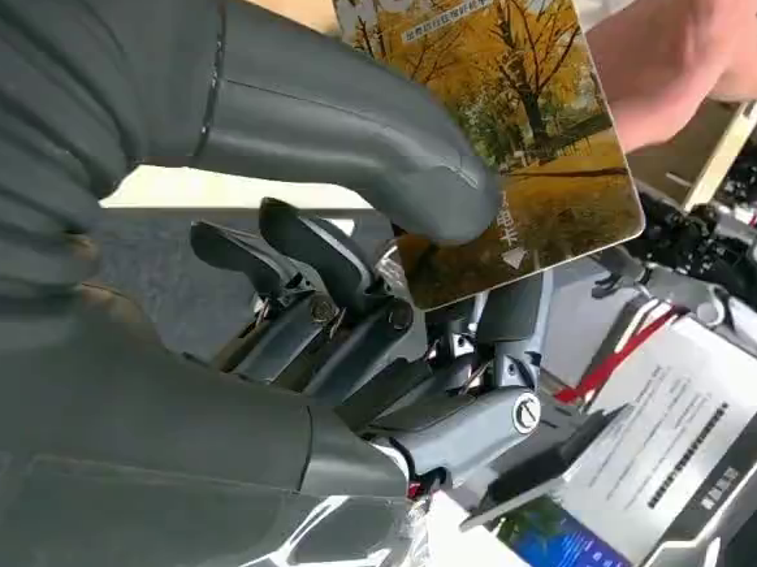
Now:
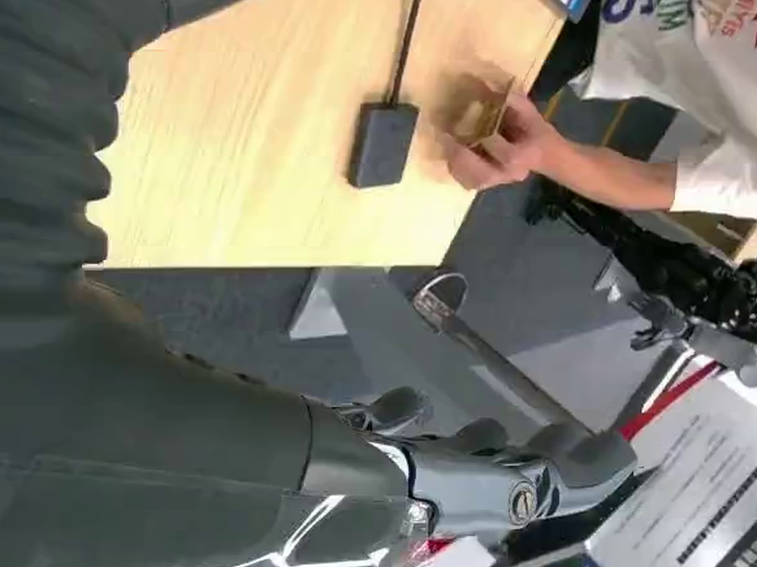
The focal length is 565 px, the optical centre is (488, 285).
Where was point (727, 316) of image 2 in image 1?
[682, 260]
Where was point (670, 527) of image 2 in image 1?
[640, 474]
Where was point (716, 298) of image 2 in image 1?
[670, 244]
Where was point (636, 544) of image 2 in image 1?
[609, 494]
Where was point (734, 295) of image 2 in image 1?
[687, 240]
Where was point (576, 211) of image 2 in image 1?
hidden
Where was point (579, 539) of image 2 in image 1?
[557, 473]
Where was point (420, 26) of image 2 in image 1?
out of view
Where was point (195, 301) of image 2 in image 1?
[154, 280]
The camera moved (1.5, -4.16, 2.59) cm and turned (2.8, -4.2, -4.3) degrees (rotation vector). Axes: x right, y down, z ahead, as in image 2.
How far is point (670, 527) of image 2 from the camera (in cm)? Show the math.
In image 1: (640, 474)
Lens distortion: small
With the camera's turn undone = (640, 474) rotated by (-2.8, 4.2, 4.3) degrees = (672, 523)
Parallax in y = 523 - 527 = -4 px, too small to triangulate
Estimated depth ≈ 673.4 cm
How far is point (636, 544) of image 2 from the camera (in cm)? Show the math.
In image 1: (609, 494)
Lens distortion: small
With the camera's turn undone = (609, 494) rotated by (-2.8, 4.2, 4.3) degrees = (638, 541)
Parallax in y = 541 - 544 = -3 px, too small to triangulate
Estimated depth ≈ 685.9 cm
